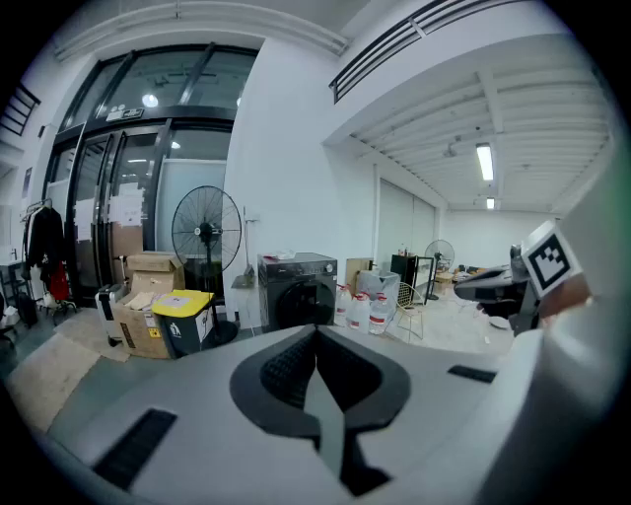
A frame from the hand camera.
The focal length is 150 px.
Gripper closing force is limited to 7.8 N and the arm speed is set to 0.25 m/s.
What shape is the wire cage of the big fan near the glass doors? Round
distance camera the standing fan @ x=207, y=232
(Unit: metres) From where the picture was taken, the standing fan @ x=207, y=232 is about 1.12 metres away.
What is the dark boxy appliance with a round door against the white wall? A front-loading washing machine
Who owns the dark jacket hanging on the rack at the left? The photo can't tell me who owns that jacket.
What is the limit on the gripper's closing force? The gripper's closing force is limited to 7.8 N.
